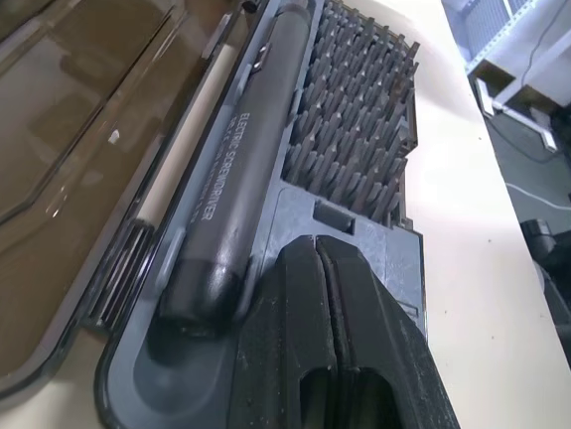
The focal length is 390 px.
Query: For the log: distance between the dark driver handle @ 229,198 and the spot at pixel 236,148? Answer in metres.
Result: About 0.018 metres, straight-line.
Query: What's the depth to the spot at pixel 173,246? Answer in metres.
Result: 0.089 metres, roughly.
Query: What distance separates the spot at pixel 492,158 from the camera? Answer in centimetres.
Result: Close to 21.6 centimetres.
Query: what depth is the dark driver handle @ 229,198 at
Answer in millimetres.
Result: 97 millimetres, roughly.
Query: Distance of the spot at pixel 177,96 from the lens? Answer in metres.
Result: It's 0.134 metres away.
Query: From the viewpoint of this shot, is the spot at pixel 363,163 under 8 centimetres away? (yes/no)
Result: no
